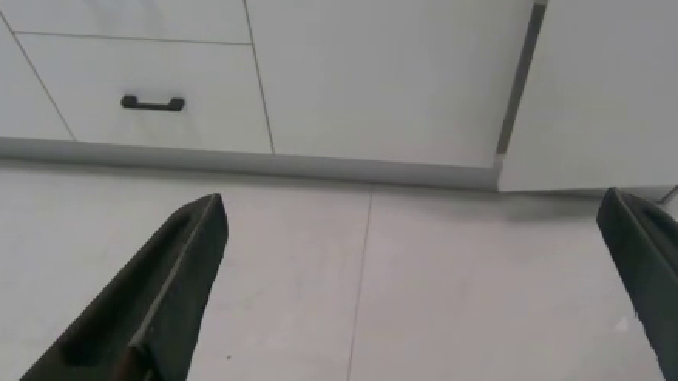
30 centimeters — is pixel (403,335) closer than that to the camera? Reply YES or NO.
NO
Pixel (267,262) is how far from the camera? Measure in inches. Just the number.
31.5
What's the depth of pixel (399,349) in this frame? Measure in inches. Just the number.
27.4
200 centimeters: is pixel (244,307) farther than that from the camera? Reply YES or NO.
NO
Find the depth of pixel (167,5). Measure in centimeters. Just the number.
67.6
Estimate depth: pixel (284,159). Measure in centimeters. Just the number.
87.8
